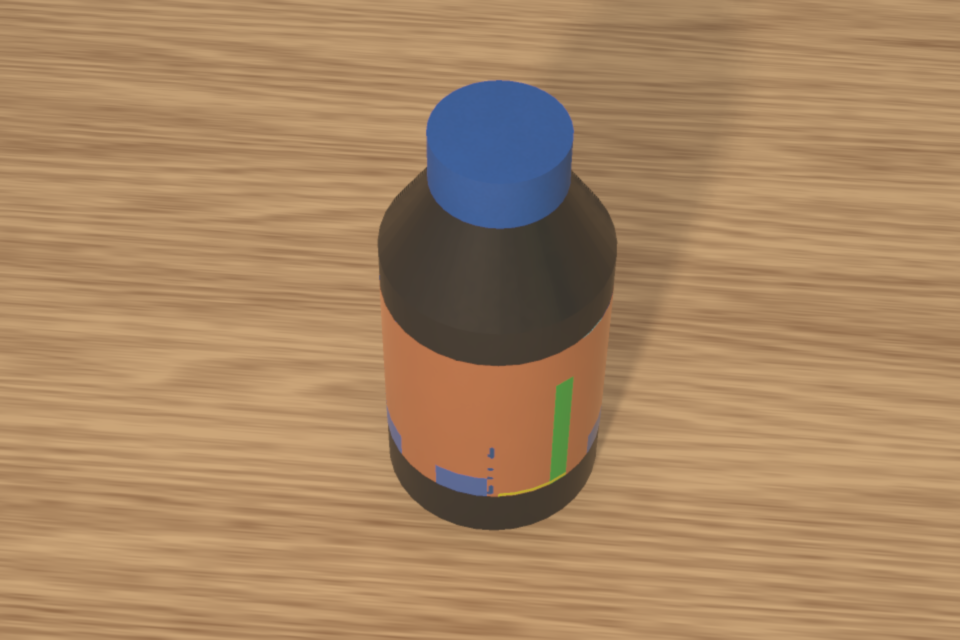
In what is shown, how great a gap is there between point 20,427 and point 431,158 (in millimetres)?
151

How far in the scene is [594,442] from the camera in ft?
1.366

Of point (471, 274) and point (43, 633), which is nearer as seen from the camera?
point (471, 274)

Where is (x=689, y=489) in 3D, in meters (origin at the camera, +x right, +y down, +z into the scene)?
(0.052, 0.042, 0.424)

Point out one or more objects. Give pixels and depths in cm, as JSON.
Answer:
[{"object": "bottle", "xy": [495, 312], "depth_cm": 35.5}]

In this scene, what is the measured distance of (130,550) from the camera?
41.1cm

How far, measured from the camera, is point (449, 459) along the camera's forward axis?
39.6cm

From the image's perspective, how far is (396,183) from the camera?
1.605 feet

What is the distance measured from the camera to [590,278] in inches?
14.26

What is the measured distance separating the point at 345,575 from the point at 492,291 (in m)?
0.092

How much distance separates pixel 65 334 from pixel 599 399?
5.80 inches

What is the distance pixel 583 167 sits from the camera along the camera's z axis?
1.620 ft

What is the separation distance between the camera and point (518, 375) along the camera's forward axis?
1.208 feet

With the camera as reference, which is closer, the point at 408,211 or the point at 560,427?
the point at 408,211

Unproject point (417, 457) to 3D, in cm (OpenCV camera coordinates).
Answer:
(-1.5, 3.2, 40.4)

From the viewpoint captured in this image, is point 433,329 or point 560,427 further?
point 560,427

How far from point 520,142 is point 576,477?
10.2 centimetres

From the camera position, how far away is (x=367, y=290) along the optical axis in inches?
18.26
